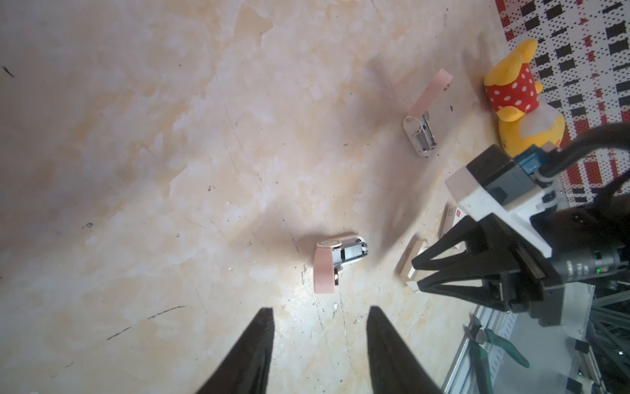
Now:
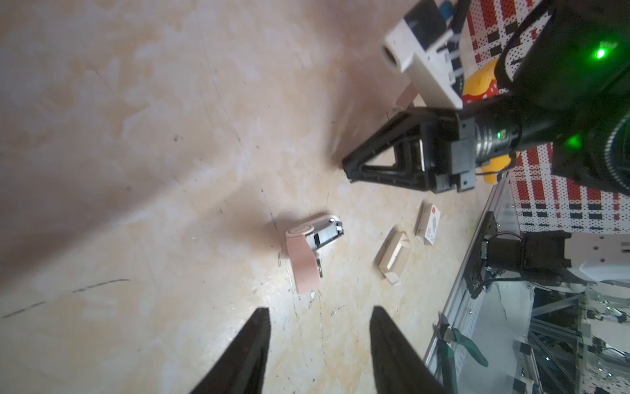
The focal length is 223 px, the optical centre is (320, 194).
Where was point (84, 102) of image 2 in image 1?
[141, 174]
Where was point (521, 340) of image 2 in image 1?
[577, 338]
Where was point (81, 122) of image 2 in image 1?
[141, 190]
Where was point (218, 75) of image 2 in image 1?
[238, 127]
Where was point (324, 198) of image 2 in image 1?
[340, 217]
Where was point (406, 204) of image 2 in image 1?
[427, 210]
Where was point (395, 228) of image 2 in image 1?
[416, 235]
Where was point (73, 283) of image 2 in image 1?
[148, 311]
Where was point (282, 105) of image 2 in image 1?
[296, 140]
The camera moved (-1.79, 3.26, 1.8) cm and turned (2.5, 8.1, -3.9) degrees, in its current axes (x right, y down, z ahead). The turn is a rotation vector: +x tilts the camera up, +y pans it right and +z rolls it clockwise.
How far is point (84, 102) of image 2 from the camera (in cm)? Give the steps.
In image 1: (141, 174)
Lens distortion: small
With the camera's turn undone = (141, 174) rotated by (-2.5, -8.1, 3.9) degrees = (85, 167)
Shift in y = 167 - 102 = 65 px
Pixels from centre = 167 - 194 = -27 px
Depth = (focal length * move down - pixels from centre * move ahead) / shift = (223 * 3.26 - (-27) * 1.8) / 65 = (726.98 - (-48.6)) / 65 = 775.58 / 65 = 11.9 cm
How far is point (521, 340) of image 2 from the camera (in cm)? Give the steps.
In image 1: (577, 338)
Lens distortion: small, but non-square pixels can throw off triangulation
Depth by eye: about 71.6 cm
